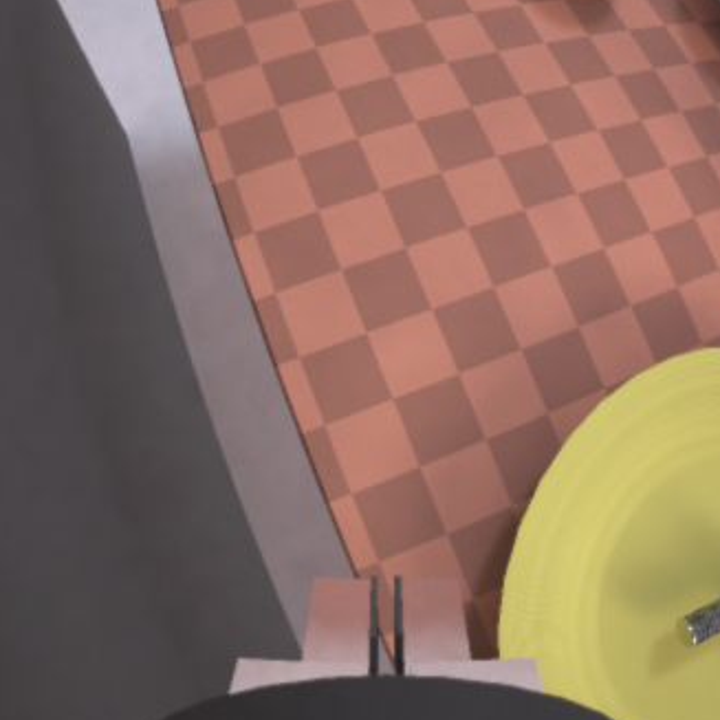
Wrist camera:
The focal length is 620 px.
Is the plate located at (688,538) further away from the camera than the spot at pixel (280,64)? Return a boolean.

false

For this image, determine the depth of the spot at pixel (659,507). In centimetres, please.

Depth: 26.5 centimetres.

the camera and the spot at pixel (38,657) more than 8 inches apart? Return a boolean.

true

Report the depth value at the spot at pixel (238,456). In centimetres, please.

Close to 108.2 centimetres.

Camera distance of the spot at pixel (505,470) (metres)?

Its depth is about 0.270 metres.

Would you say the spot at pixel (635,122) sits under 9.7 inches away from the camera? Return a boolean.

false

